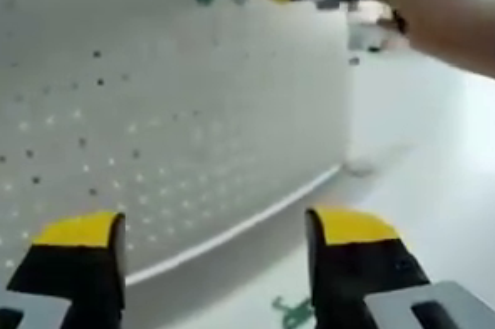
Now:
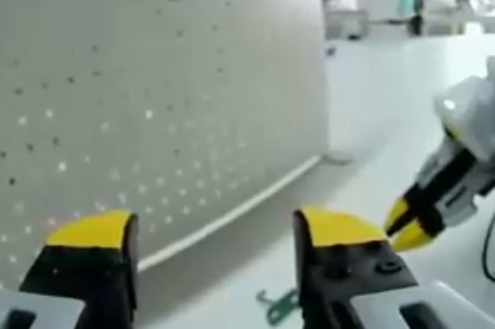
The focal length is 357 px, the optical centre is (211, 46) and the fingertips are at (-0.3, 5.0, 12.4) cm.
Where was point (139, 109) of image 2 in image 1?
[166, 113]
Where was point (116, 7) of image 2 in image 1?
[144, 11]
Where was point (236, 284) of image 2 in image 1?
[253, 291]
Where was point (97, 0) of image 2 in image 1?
[126, 4]
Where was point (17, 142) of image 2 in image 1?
[43, 142]
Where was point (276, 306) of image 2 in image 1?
[293, 313]
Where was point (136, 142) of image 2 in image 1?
[161, 146]
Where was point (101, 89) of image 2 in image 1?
[128, 92]
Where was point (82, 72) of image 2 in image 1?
[109, 75]
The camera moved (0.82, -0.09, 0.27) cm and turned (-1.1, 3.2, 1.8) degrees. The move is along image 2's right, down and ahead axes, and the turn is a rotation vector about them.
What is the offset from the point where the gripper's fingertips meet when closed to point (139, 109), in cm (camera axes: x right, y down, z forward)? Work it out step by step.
In image 1: (166, 113)
Lens distortion: small
Corrected for the turn = (166, 113) rotated by (1.1, -3.2, -1.8) degrees = (148, 108)
Parallax in x = 148 - 139 = 9 px, too small to triangulate
Depth ≈ 34.8 cm
Right of the camera ≈ -7.2 cm
Down from the camera ≈ 6.3 cm
Offset = (right, down, depth) - fingertips = (-7.2, 6.3, 34.8) - (-0.3, 5.0, 12.4) = (-6.9, 1.3, 22.4) cm
Would closing now pinch that exact spot? no
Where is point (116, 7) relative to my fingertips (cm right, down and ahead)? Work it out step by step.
In image 1: (144, 11)
Lens distortion: small
Corrected for the turn = (144, 11) rotated by (1.1, -3.2, -1.8) degrees = (122, 6)
Parallax in x = 122 - 116 = 6 px, too small to triangulate
Depth ≈ 33.1 cm
Right of the camera ≈ -9.1 cm
Down from the camera ≈ -3.7 cm
Offset = (right, down, depth) - fingertips = (-9.1, -3.7, 33.1) - (-0.3, 5.0, 12.4) = (-8.8, -8.7, 20.7) cm
Would closing now pinch that exact spot? no
